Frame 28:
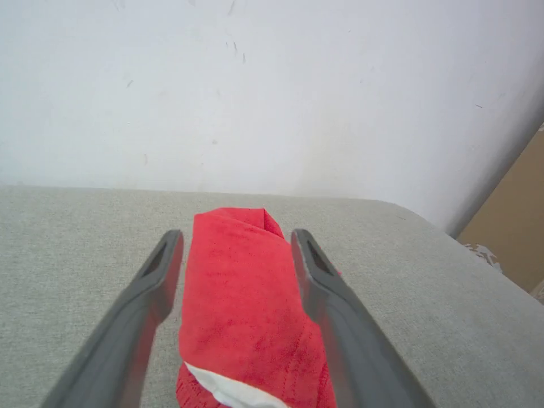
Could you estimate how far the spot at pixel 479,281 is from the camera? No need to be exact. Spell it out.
Forty-one centimetres.
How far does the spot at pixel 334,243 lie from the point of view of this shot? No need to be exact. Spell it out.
Thirty-seven centimetres.
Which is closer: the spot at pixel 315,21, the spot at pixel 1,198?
The spot at pixel 1,198.
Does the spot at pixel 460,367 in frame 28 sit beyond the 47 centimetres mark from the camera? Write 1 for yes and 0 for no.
0
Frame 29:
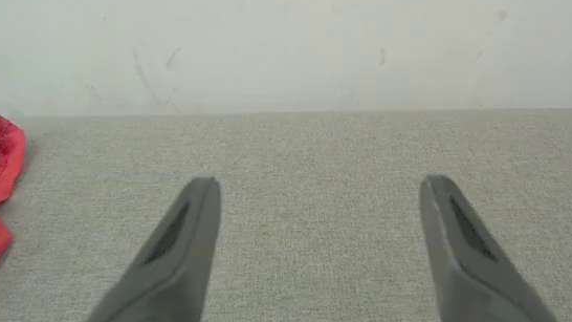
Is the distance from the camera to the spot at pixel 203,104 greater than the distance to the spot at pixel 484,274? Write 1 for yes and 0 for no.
1
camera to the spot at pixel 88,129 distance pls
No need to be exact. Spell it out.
Forty-three centimetres.
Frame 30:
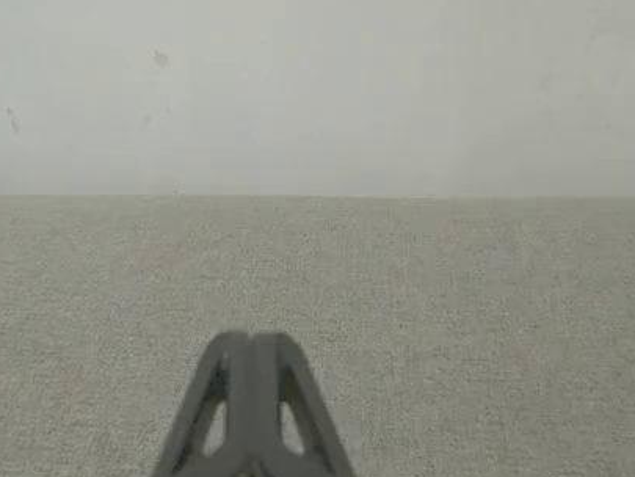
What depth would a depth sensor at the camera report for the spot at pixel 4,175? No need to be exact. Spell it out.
Sixty-one centimetres.
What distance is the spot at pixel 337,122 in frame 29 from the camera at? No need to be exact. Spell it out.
Forty-two centimetres.
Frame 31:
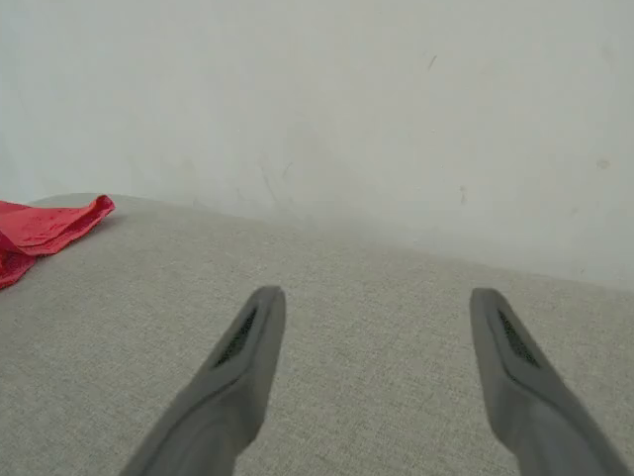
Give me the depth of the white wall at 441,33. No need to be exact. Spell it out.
Forty centimetres.
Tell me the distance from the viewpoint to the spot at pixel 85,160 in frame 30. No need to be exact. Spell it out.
Sixty centimetres.
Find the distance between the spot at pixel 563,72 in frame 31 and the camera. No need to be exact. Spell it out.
Thirty-six centimetres.
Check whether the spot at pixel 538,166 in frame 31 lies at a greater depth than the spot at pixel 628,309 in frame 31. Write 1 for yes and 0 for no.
1
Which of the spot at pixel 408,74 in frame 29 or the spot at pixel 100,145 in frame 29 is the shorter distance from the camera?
The spot at pixel 100,145 in frame 29.
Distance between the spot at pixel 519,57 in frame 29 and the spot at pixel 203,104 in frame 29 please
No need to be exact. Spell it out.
Thirty-six centimetres.
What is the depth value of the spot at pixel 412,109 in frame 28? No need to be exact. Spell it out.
Sixty-seven centimetres.
